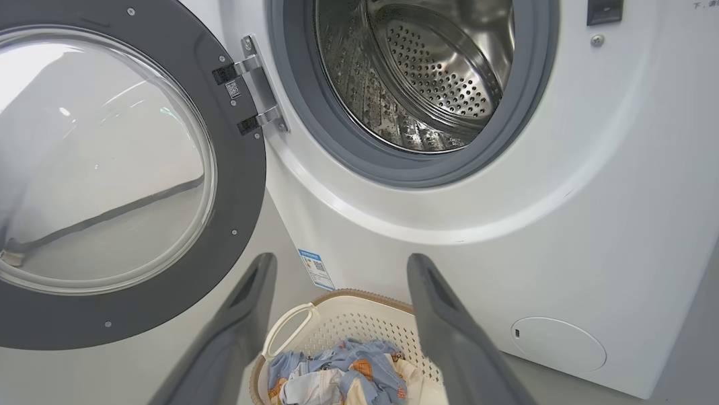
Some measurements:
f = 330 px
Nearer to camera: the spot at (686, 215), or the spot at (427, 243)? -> spot at (686, 215)
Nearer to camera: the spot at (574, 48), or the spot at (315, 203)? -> spot at (574, 48)
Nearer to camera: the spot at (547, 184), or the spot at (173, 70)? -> spot at (547, 184)
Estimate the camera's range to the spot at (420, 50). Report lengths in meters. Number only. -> 0.589
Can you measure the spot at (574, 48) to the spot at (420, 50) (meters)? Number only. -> 0.372
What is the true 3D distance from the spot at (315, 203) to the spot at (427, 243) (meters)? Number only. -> 0.193
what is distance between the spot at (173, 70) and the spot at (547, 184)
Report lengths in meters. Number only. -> 0.421
